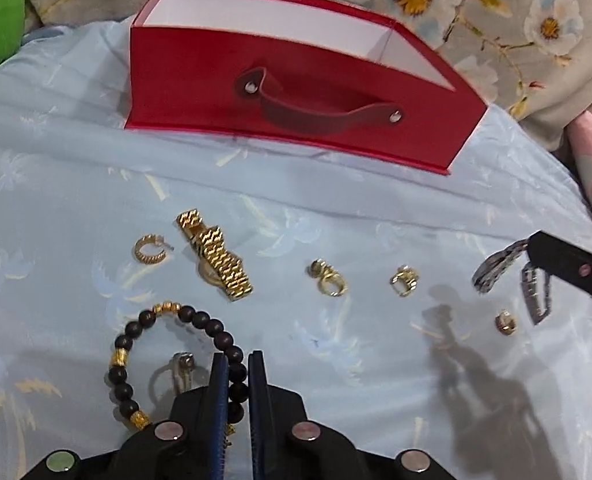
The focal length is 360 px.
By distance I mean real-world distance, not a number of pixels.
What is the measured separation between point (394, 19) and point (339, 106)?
0.933 ft

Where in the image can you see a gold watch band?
(216,254)

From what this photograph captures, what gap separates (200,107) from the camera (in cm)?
26.7

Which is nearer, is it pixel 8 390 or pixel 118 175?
pixel 8 390

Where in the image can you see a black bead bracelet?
(174, 350)

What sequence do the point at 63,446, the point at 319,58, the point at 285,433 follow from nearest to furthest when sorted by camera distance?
the point at 285,433 < the point at 63,446 < the point at 319,58

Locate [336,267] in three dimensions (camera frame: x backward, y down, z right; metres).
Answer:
(-0.208, 0.016, 0.024)

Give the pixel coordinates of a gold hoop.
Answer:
(148, 249)

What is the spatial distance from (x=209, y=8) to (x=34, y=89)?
25.0cm

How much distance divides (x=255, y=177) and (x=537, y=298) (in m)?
0.194

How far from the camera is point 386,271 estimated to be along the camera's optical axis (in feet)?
0.723

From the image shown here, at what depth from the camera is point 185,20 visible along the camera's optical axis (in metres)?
0.396

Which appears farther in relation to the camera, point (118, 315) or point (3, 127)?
point (3, 127)

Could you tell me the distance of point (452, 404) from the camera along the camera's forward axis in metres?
0.165

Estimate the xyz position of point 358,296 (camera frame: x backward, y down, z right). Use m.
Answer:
(-0.199, 0.031, 0.036)

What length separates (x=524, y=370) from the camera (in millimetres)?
199

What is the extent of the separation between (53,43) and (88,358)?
1.445 ft

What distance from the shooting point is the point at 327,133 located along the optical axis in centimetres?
27.9

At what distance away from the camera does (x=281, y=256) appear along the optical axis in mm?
201

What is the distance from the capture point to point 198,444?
6.6cm
